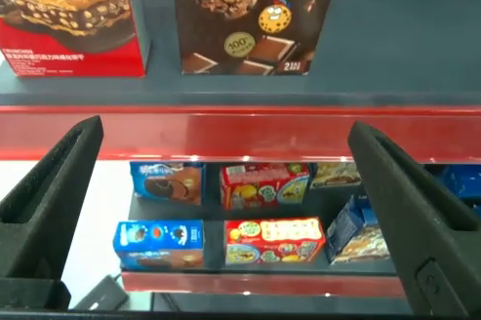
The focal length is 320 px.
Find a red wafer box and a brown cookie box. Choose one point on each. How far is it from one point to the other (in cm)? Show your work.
Red wafer box: at (59, 18), depth ≈ 17.5 cm
Brown cookie box: at (254, 18), depth ≈ 17.4 cm
Difference across the image ≈ 10.8 cm
Depth difference = 17.5 - 17.4 = 0.1 cm
Straight-line distance = sqrt(difference across the image^2 + depth difference^2) = sqrt(10.8^2 + 0.1^2) = 10.8 cm
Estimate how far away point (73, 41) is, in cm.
18.7
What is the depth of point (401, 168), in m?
0.100
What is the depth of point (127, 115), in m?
0.198
